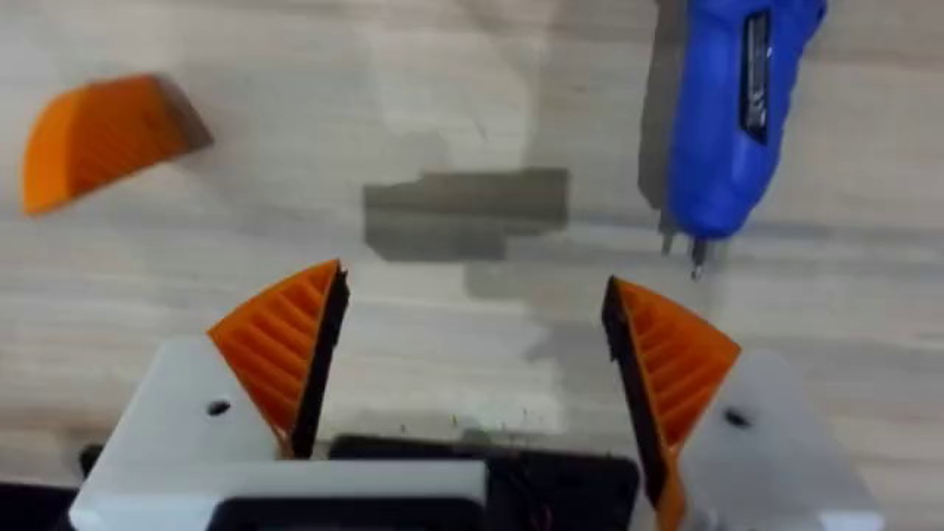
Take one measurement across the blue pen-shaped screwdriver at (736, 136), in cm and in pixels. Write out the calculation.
Physical size ≈ 4.6 cm
Endpoints: (673, 129), (781, 141)
Size in pixels = √((781 - 673)² + (141 - 129)²) = 109 px
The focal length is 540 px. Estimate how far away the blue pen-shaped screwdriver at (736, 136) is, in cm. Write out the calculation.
Distance = focal length × physical size / size in pixels = 540 × 4.6 / 109 = 22.8 cm
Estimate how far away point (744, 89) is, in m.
0.23
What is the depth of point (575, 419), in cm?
34.9
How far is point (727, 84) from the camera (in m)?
0.23
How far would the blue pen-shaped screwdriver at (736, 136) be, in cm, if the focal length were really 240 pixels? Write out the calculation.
Distance = focal length × physical size / size in pixels = 240 × 4.6 / 109 = 10.1 cm
